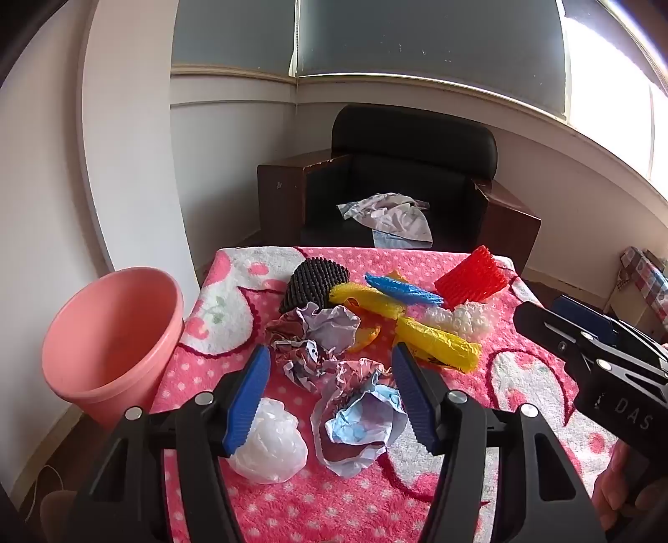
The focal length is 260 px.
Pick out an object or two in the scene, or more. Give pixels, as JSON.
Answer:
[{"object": "pink bin", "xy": [113, 338]}]

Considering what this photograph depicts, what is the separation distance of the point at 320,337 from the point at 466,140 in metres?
1.18

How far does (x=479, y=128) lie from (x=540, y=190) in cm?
48.7

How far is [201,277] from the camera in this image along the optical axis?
1097mm

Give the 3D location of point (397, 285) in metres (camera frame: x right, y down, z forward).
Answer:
(0.063, 0.002, 0.243)

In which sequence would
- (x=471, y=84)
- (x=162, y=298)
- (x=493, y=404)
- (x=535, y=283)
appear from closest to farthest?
(x=493, y=404), (x=162, y=298), (x=471, y=84), (x=535, y=283)

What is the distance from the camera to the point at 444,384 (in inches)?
3.27

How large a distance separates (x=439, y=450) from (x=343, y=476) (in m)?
0.12

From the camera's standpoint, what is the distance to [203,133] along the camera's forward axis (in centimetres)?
85.7

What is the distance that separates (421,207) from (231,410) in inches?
43.57

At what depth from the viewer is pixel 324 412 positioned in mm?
183

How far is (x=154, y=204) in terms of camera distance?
1.912 feet

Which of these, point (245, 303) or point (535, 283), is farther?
point (535, 283)

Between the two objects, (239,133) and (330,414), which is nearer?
(330,414)

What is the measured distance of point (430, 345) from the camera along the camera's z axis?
0.23m

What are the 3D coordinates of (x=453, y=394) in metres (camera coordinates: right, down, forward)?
(0.040, 0.037, 0.074)

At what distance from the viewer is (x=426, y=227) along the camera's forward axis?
0.81 metres

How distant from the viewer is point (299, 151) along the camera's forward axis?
151.4 cm
